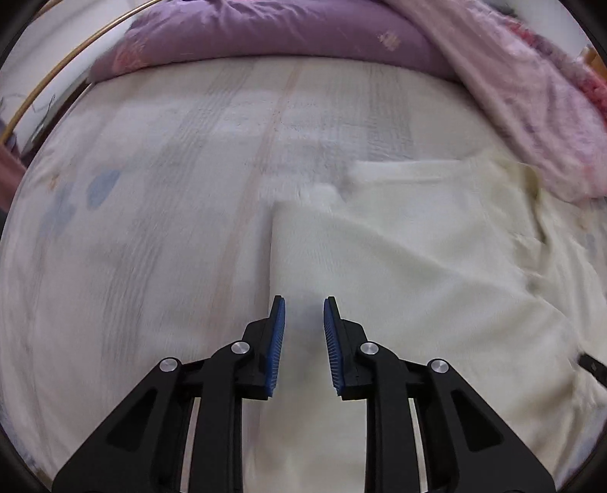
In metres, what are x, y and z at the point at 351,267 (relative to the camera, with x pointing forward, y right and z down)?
(0.156, 0.032, 0.014)

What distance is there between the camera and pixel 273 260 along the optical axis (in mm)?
160

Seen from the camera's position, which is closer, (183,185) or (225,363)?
(225,363)

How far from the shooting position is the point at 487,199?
0.19m

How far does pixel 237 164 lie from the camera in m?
0.20

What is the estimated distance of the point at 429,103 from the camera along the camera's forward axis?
0.798 ft

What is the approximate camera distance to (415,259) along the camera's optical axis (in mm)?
158

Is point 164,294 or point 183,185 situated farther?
point 183,185

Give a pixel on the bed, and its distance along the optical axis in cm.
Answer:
(149, 247), 17.1 cm

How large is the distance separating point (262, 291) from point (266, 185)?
0.290 ft

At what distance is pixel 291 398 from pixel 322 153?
0.655 ft

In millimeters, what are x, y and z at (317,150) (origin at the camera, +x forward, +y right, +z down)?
(206, 13, -90)

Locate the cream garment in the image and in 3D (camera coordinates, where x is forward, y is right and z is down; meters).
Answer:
(399,266), at (0.157, 0.068, 0.014)

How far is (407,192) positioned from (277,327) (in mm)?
157

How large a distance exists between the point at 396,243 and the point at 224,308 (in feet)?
0.43

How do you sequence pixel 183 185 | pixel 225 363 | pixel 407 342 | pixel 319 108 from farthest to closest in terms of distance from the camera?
pixel 319 108 → pixel 183 185 → pixel 407 342 → pixel 225 363

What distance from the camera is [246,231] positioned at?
17.6 centimetres

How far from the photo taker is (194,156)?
0.672 feet

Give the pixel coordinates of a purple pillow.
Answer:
(264, 32)

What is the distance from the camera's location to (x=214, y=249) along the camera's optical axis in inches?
6.75
